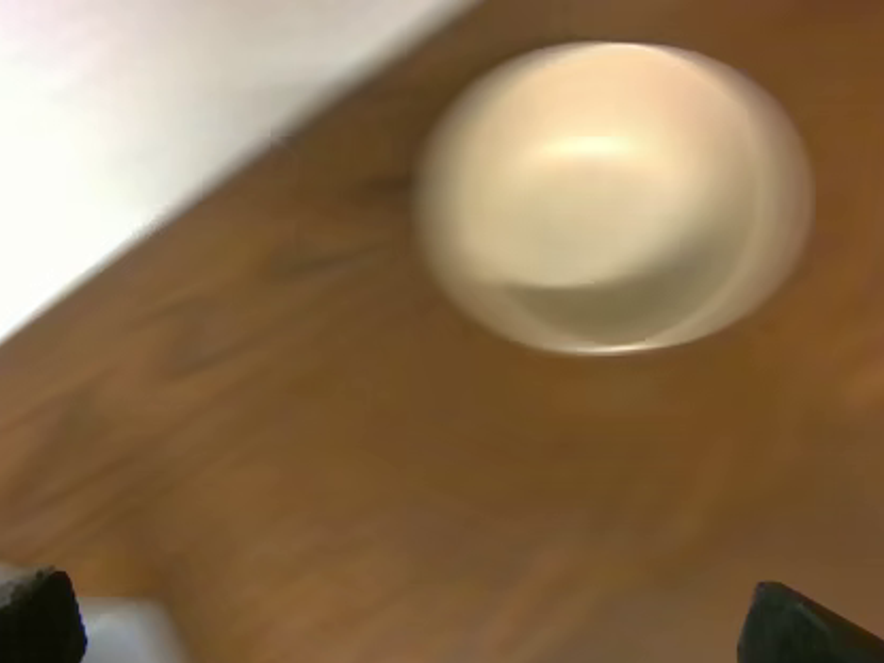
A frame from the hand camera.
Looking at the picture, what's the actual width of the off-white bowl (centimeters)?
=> 21.8 cm.
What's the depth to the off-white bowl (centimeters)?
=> 39.4 cm.
